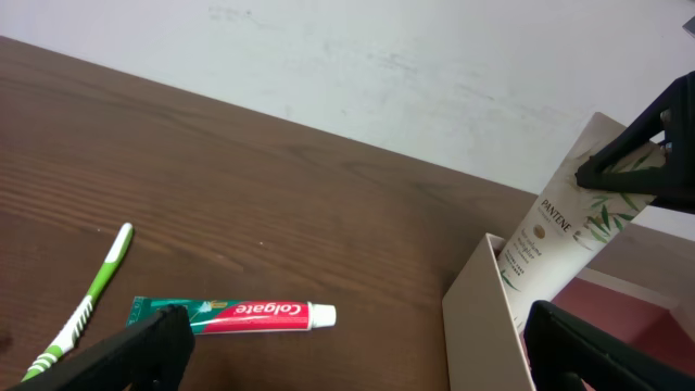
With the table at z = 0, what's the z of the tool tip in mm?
164 millimeters
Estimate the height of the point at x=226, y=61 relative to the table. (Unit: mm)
67 millimeters
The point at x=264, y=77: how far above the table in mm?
60 millimeters
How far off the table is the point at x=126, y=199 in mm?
0 millimeters
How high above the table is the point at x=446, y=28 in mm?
214 millimeters
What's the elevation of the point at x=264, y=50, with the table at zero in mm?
101 millimeters
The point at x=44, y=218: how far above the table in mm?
0 millimeters
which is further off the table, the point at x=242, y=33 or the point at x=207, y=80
the point at x=242, y=33
